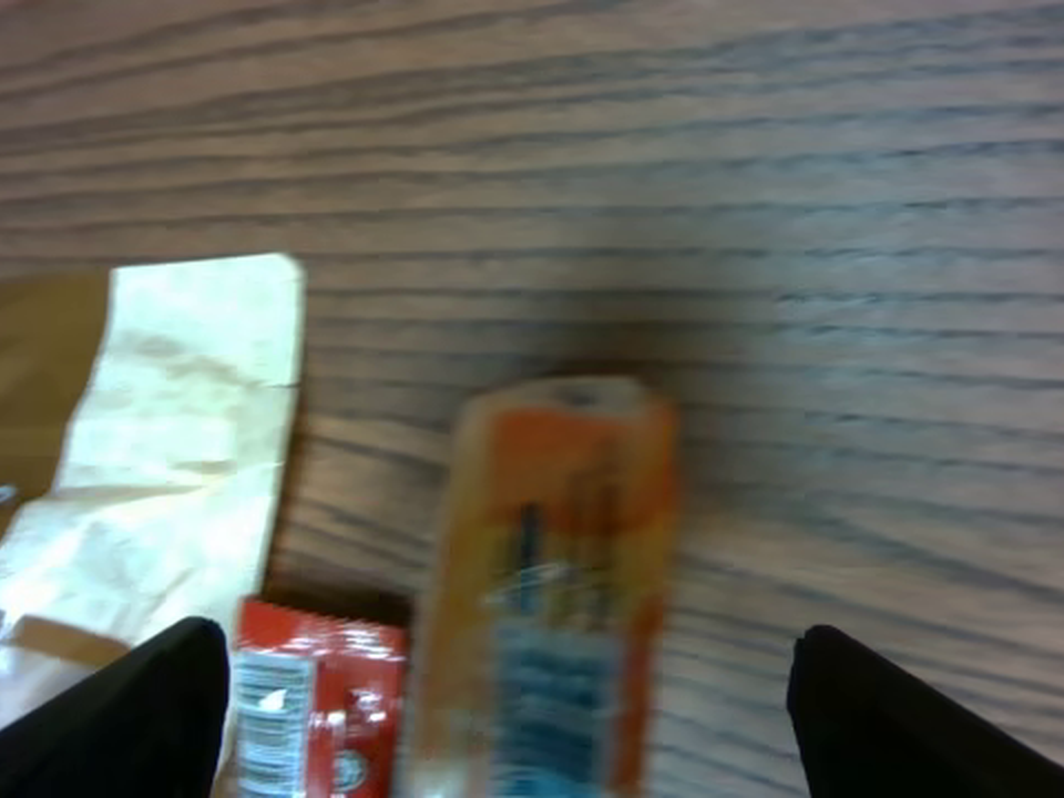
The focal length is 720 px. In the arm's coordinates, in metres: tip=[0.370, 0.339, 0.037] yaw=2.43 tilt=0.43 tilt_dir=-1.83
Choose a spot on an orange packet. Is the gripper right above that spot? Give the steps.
Orange packet: pixel (544, 612)
Where the gripper would land: (513, 660)
Error right in the image ~ 0.006 m
Error up in the image ~ 0.010 m
Image right, in the arm's axes = (cos(yaw), sin(yaw)) = (cos(2.43), sin(2.43)) = (-0.757, 0.653)
Image up, in the arm's axes = (-sin(yaw), cos(yaw)) = (-0.653, -0.757)
Move = error right * image right + error up * image up = 0.006 * (-0.757, 0.653) + 0.010 * (-0.653, -0.757) = (-0.011, -0.004) m
New position = tip + move = (0.370, 0.339) + (-0.011, -0.004) = (0.359, 0.335) m
Distance to move = sqrt((-0.011)**2 + (-0.004)**2) = 0.012 m
Lined up (within 0.02 m)? 0.012 < 0.02, so yes
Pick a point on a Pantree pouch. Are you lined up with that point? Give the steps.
Pantree pouch: pixel (49, 411)
Where the gripper would land: (513, 660)
Error right in the image ~ -0.103 m
Error up in the image ~ 0.029 m
Image right, in the arm's axes = (cos(yaw), sin(yaw)) = (cos(2.43), sin(2.43)) = (-0.757, 0.653)
Image up, in the arm's axes = (-sin(yaw), cos(yaw)) = (-0.653, -0.757)
Move = error right * image right + error up * image up = -0.103 * (-0.757, 0.653) + 0.029 * (-0.653, -0.757) = (0.059, -0.089) m
New position = tip + move = (0.370, 0.339) + (0.059, -0.089) = (0.429, 0.250) m
Distance to move = sqrt(0.059**2 + (-0.089)**2) = 0.107 m
Lined up (within 0.02 m)? 0.107 >= 0.02, so no
